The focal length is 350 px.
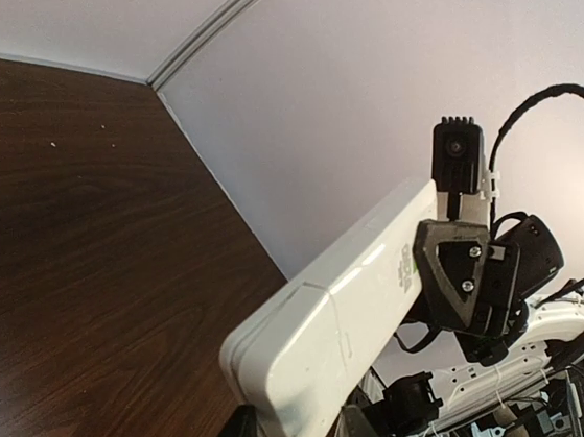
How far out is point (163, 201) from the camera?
1.569ft

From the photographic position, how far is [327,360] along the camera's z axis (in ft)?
0.349

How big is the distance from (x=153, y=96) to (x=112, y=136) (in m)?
0.221

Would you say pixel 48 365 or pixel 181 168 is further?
pixel 181 168

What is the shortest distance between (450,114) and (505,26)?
8.91 inches

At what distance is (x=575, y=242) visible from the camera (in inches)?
21.47

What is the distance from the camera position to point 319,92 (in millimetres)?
646

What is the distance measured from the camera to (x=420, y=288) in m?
0.169

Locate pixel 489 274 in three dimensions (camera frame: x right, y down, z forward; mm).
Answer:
(123, 34, 194)

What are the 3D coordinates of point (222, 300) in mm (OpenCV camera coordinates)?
(-94, 109, 454)

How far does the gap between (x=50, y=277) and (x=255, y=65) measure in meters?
0.563

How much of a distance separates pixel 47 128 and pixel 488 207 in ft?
1.532

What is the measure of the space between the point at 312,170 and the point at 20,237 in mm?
520

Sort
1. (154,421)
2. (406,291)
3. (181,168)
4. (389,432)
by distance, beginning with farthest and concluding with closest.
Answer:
(181,168) → (389,432) → (154,421) → (406,291)

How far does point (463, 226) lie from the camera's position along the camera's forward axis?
0.180 m

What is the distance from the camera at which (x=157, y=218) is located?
443mm

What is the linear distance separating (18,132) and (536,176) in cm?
80.3

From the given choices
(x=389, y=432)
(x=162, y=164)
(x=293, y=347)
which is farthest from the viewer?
(x=162, y=164)

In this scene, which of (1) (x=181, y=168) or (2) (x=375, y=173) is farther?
(2) (x=375, y=173)

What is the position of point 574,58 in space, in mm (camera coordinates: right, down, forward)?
(563, -332, 502)

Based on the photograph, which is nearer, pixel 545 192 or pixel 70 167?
pixel 70 167

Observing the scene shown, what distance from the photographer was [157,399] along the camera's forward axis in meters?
0.276

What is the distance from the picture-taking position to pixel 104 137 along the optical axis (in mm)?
441
